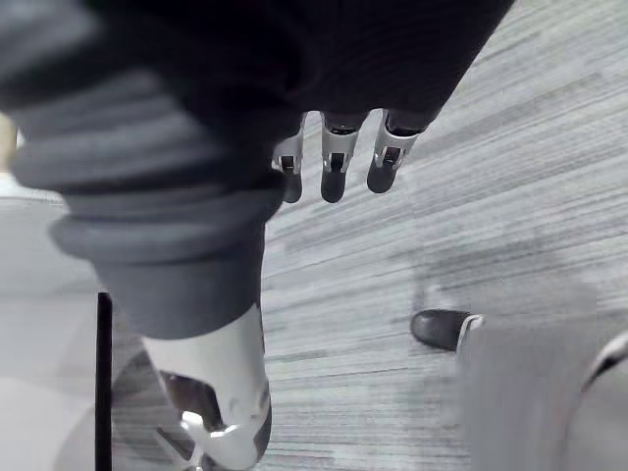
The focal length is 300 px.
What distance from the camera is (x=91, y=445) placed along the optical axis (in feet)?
3.005

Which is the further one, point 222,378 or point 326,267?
point 326,267

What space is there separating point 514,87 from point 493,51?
9.1 centimetres

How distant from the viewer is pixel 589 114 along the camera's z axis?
47.4 centimetres

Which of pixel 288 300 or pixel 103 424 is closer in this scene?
pixel 288 300

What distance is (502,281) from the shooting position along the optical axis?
1.619 feet

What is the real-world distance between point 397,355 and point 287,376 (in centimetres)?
25.5

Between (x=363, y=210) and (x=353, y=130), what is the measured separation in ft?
1.720

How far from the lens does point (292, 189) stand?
0.164 m

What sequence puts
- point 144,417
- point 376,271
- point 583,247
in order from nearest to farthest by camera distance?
1. point 583,247
2. point 376,271
3. point 144,417

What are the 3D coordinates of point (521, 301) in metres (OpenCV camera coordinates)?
(0.346, 0.093, 0.477)

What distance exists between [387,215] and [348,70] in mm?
578

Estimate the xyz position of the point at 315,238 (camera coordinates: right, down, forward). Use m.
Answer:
(0.023, -0.012, 0.687)

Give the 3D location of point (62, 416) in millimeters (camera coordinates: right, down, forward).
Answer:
(-736, 525, 891)

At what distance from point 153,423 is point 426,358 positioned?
0.779m

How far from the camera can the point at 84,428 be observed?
918mm

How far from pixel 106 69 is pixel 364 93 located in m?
0.046

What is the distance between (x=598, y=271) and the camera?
437mm

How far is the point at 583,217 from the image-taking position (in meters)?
0.456

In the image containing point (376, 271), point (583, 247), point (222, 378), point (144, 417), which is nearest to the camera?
point (222, 378)

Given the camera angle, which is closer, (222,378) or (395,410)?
(222,378)

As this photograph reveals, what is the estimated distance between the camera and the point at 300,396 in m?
0.646

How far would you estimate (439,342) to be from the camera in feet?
1.660
